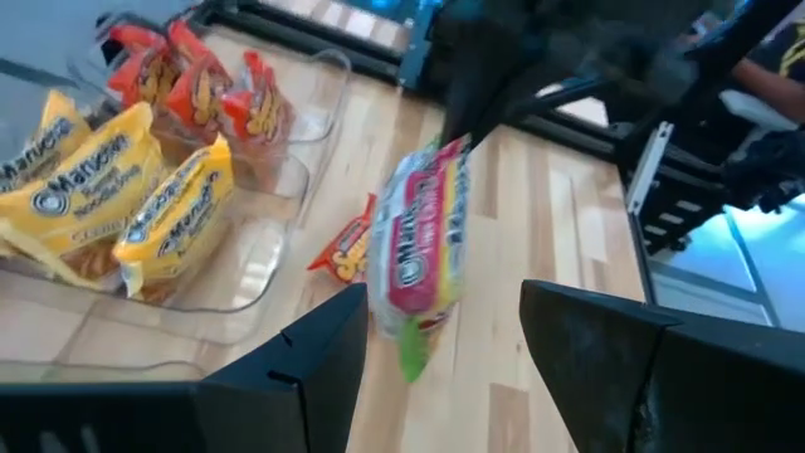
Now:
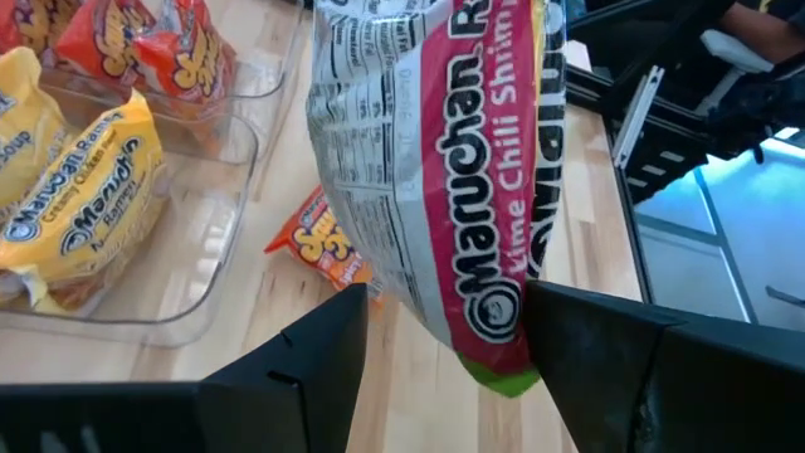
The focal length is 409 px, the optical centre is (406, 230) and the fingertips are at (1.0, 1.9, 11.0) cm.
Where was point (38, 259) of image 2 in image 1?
[143, 258]
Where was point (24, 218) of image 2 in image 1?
[138, 226]
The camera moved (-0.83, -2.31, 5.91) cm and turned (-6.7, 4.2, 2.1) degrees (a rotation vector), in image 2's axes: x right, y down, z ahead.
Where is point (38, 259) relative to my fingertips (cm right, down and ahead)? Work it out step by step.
In image 1: (143, 258)
Lens distortion: small
Without the rotation = (143, 258) rotated by (6.7, -4.2, -2.1) degrees = (100, 221)
Shift in x = 100 - 38 = 62 px
Pixels from centre = 100 - 406 = -306 px
Depth = (focal length * move right - pixels from centre * move ahead) / shift = (409 * (-0.83) - (-306) * 5.91) / 62 = (-339.47 - (-1808.46)) / 62 = 1468.99 / 62 = 23.7 cm
Right of the camera: about -21.6 cm
Down from the camera: about 1.7 cm
Offset = (right, down, depth) - fingertips = (-21.6, 1.7, 23.7) - (1.0, 1.9, 11.0) = (-22.6, -0.2, 12.7) cm
Is that point where the fingertips would close? no
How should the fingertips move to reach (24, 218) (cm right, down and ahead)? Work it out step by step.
In image 1: (138, 226)
Lens distortion: small
Without the rotation = (138, 226) rotated by (6.7, -4.2, -2.1) degrees = (90, 187)
Shift in x = 90 - 24 = 66 px
Pixels from centre = 90 - 406 = -316 px
Depth = (focal length * move right - pixels from centre * move ahead) / shift = (409 * (-0.83) - (-316) * 5.91) / 66 = (-339.47 - (-1867.56)) / 66 = 1528.09 / 66 = 23.2 cm
Right of the camera: about -22.0 cm
Down from the camera: about -0.7 cm
Offset = (right, down, depth) - fingertips = (-22.0, -0.7, 23.2) - (1.0, 1.9, 11.0) = (-23.0, -2.6, 12.2) cm
Is that point where the fingertips would close? no
